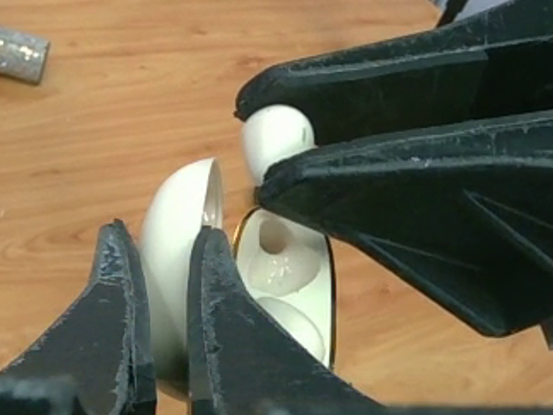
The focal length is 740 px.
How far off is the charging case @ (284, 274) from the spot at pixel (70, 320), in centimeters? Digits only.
6.9
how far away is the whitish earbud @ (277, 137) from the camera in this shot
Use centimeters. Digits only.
14.2
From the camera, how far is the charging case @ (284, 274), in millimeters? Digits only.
157
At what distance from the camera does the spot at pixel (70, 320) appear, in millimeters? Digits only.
94
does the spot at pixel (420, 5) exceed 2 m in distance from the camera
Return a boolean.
False
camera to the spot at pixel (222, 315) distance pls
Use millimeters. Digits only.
98
